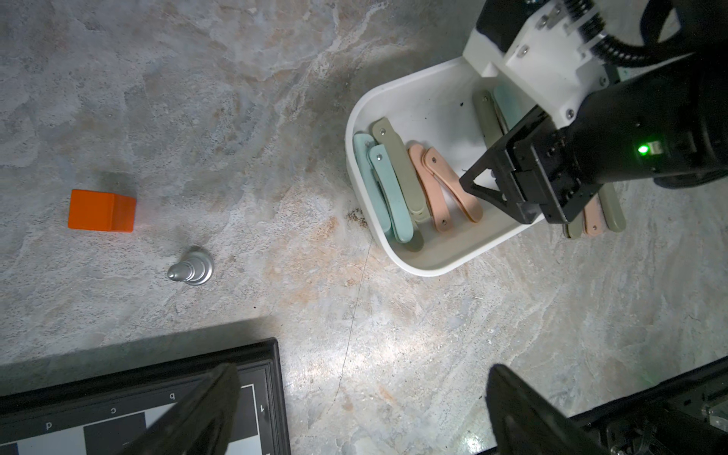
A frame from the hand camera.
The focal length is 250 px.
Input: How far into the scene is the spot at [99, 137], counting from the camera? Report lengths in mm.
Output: 225 millimeters
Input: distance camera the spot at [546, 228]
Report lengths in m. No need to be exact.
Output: 0.33 meters
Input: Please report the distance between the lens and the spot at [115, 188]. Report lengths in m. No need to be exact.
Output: 0.23 meters
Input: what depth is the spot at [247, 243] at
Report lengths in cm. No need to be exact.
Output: 25 centimeters
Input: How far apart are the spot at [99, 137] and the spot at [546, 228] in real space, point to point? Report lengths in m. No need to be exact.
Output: 0.49 meters
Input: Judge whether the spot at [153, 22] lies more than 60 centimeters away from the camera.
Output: no
